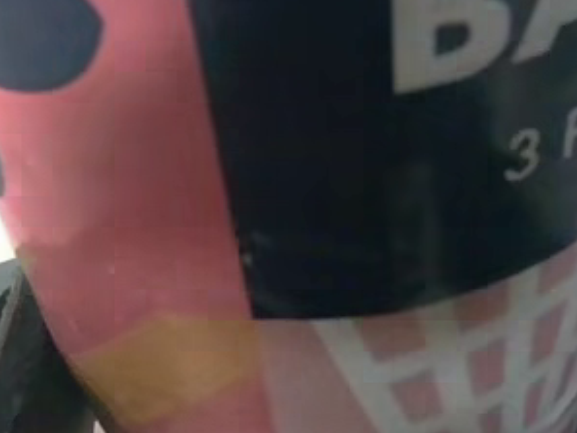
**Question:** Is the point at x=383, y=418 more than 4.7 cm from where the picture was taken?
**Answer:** yes

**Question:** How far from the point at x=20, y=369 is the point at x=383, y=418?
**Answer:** 3.1 cm

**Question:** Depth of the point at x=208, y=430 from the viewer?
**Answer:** 6.4 cm

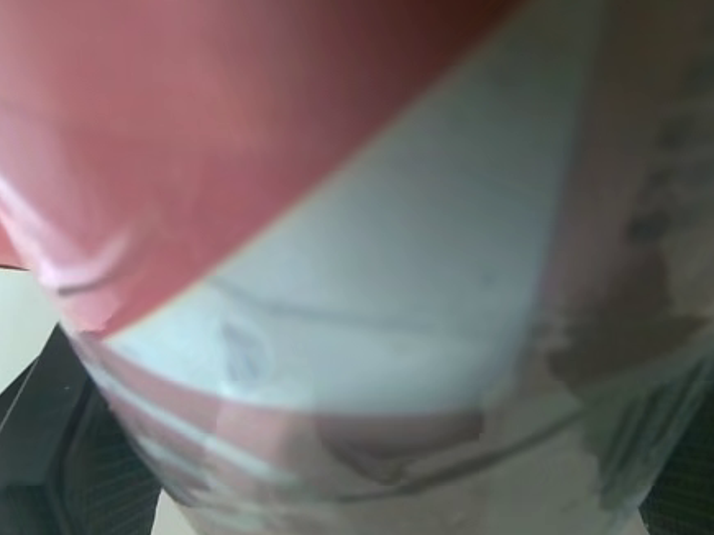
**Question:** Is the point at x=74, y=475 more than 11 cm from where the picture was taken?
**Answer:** no

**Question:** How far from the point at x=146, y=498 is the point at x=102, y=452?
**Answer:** 1.4 cm

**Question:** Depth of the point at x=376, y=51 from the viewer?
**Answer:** 4.4 cm

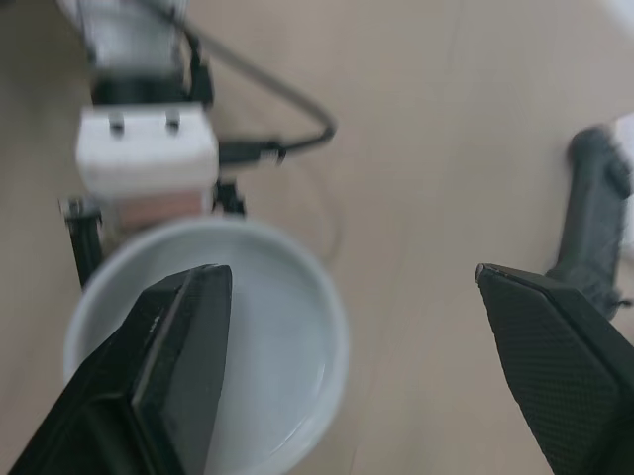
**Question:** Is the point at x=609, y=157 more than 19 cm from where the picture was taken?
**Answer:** yes

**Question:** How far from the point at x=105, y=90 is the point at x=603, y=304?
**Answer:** 50.1 cm

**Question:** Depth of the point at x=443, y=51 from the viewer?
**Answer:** 38.5 cm

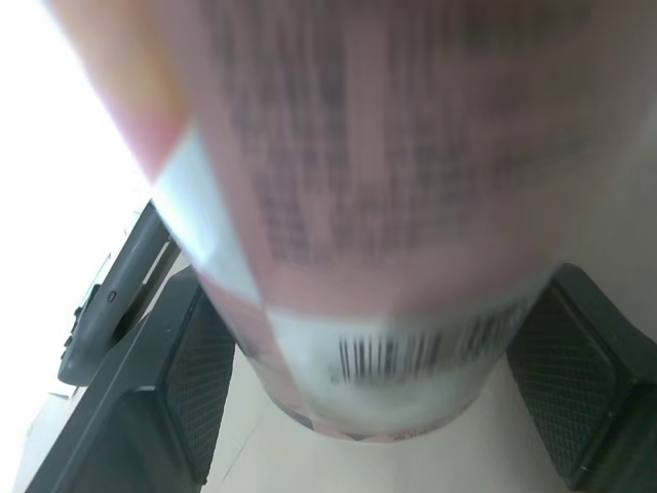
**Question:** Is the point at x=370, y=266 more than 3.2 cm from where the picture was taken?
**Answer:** yes

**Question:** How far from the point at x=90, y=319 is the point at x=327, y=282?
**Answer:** 29.2 cm

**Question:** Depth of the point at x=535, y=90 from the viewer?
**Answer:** 4.1 cm

